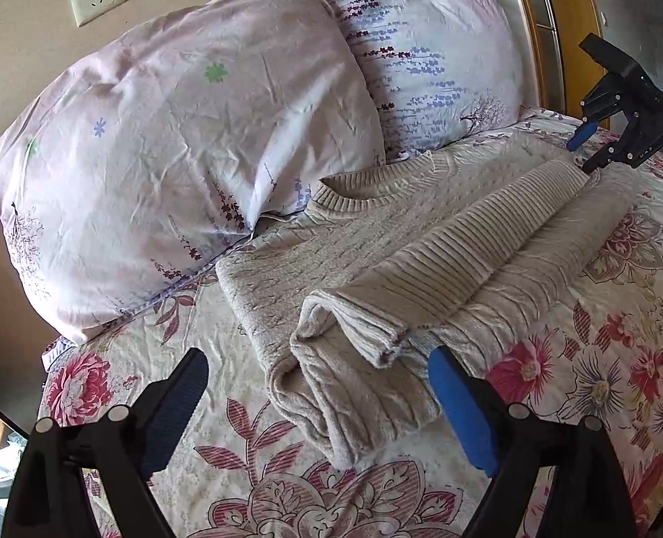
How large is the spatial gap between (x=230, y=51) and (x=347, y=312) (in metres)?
0.292

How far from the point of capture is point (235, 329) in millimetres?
246

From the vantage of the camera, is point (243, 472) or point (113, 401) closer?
point (243, 472)

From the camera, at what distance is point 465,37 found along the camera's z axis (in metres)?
0.344

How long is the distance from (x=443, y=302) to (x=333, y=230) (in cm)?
15.3

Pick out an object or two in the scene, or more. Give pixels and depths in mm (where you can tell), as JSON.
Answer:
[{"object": "beige cable-knit sweater", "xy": [369, 246]}, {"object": "floral bedspread", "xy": [320, 513], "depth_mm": 116}]

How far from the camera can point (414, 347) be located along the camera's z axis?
160mm

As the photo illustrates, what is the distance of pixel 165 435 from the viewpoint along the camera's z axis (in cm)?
6.8

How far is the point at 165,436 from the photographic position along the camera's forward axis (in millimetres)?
68

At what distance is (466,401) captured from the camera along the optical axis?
0.079 metres

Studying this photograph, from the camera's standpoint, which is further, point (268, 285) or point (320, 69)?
point (320, 69)

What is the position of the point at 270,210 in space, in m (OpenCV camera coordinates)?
(-0.072, -0.070, 0.346)

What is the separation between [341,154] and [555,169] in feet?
0.841

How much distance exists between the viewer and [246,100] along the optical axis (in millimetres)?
268

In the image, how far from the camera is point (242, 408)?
7.18 inches

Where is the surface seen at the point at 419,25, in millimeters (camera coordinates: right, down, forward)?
(138, -372, 329)

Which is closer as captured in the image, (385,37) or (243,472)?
(243,472)

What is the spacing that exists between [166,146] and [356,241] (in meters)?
0.209
